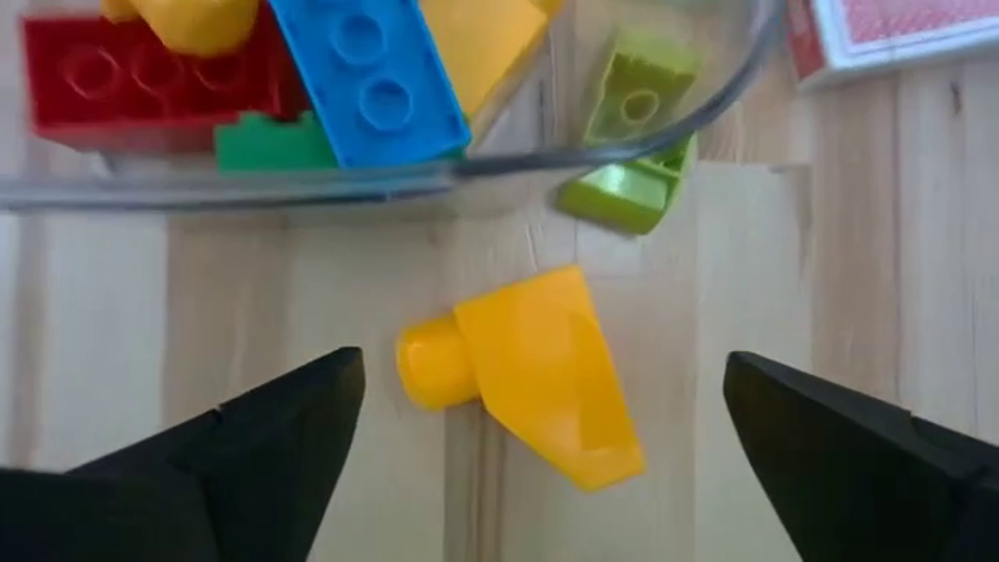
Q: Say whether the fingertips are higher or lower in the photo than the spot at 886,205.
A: The fingertips are lower in the photo.
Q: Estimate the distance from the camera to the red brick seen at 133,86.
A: It's roughly 14 centimetres from the lens.
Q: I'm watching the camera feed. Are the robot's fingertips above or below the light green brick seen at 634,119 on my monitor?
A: The robot's fingertips appear below the light green brick seen at 634,119 in the image.
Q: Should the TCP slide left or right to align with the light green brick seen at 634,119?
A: It's right for the light green brick seen at 634,119.
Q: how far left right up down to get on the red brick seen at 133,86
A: I'd say 11 centimetres to the left and 6 centimetres up.
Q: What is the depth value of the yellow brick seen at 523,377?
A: 14 centimetres from the camera.
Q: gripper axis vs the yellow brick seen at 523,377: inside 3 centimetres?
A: Yes.
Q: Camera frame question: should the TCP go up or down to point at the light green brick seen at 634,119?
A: I'd say up.
